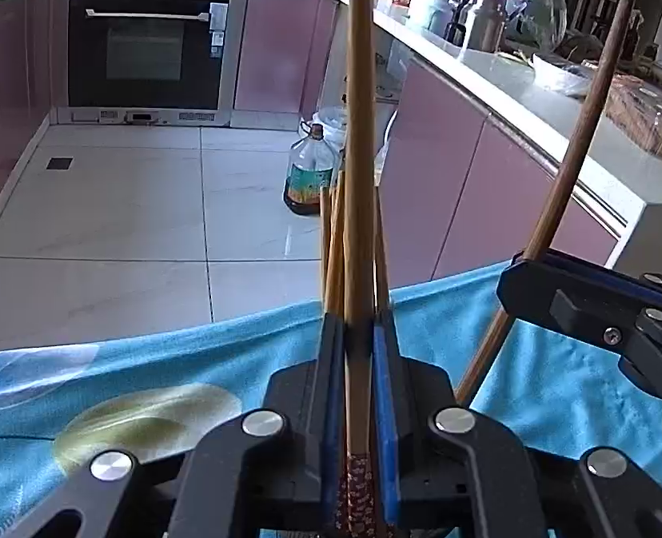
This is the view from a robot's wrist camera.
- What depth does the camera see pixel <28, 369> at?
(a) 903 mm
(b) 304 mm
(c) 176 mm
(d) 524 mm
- b
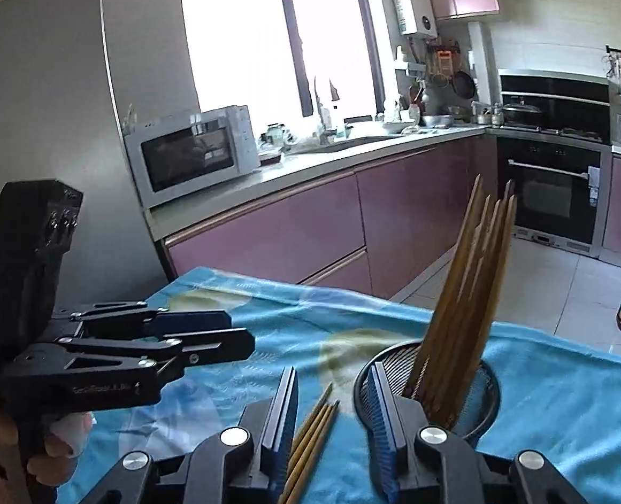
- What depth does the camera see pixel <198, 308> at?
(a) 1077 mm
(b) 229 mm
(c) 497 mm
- c
